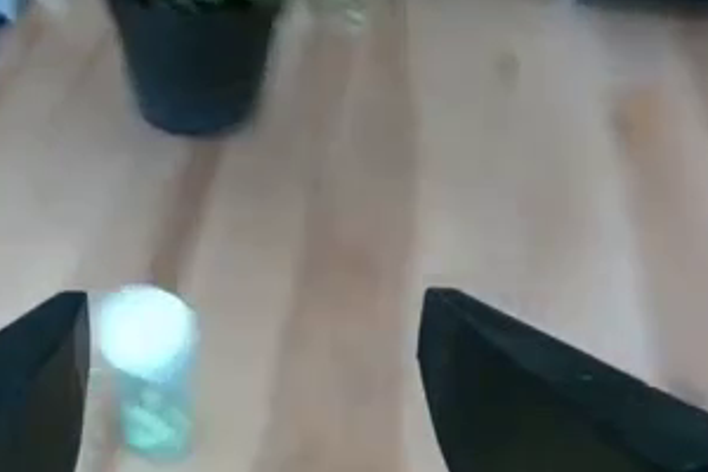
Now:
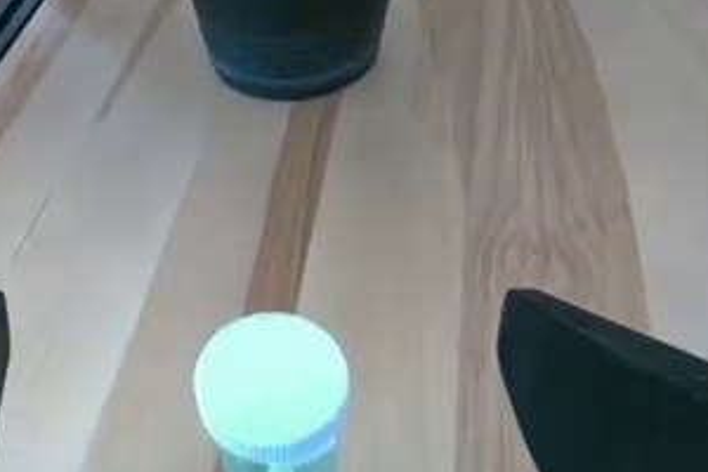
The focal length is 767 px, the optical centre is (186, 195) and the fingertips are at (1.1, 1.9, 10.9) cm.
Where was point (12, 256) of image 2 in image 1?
out of view
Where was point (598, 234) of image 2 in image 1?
[397, 254]
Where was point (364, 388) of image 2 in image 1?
[213, 349]
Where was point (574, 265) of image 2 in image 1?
[377, 275]
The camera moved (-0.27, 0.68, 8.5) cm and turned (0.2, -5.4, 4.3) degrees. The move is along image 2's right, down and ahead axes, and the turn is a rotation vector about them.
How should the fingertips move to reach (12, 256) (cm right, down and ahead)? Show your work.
Same point in image 1: out of view, so can't triangulate
Depth by eye ~ 24.2 cm
Right of the camera = (x - centre x) * depth / focal length = (12 - 186) * 24.2 / 767 = -5.5 cm
Down from the camera = (y - centre y) * depth / focal length = (256 - 195) * 24.2 / 767 = 1.9 cm
From the fingertips = (right, down, depth) - fingertips = (-5.5, 1.9, 24.2) - (1.1, 1.9, 10.9) = (-6.6, 0.0, 13.3) cm
Is that point where the fingertips would close? no
